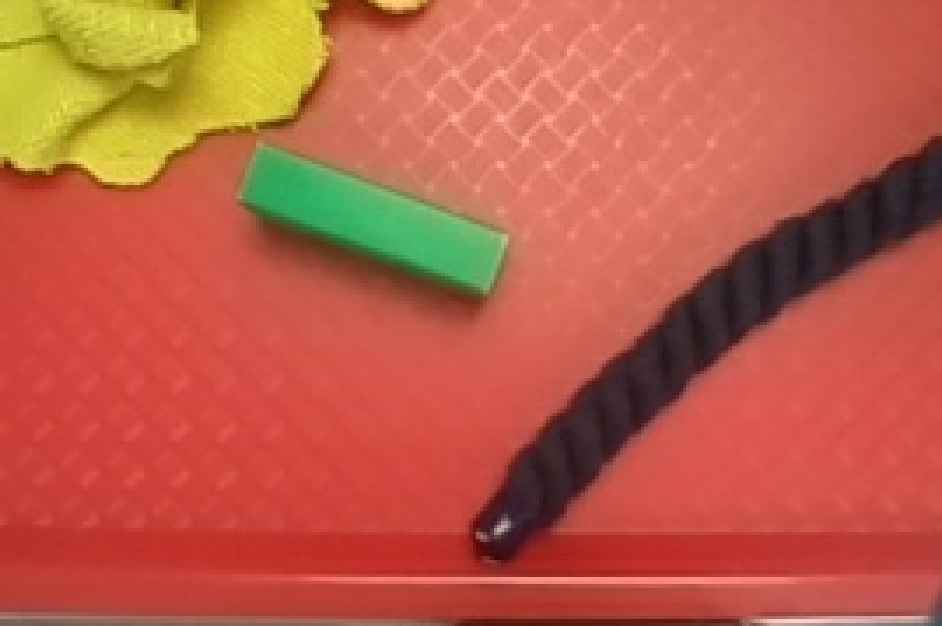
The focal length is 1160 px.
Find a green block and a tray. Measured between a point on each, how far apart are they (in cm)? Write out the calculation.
Green block: pixel (372, 225), depth ≈ 25.9 cm
Tray: pixel (75, 480), depth ≈ 28.0 cm
Gap across the image ≈ 9.7 cm
Depth gap = 28.0 - 25.9 = 2.1 cm
Distance = sqrt(gap across the image^2 + depth gap^2) = sqrt(9.7^2 + 2.1^2) = 9.9 cm
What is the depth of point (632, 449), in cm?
28.1
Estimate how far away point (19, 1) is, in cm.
27.5
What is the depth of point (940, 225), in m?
0.287
